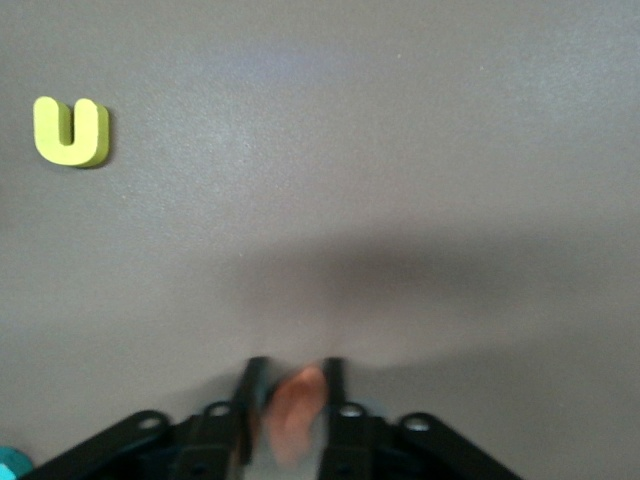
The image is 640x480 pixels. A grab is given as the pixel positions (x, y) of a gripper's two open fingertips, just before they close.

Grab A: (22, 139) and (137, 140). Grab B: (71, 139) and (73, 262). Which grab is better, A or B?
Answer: A

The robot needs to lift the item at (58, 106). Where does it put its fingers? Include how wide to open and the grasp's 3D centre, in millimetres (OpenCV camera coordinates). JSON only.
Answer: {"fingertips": [[22, 135], [137, 137]], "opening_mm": 44, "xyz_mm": [-93, -40, 147]}

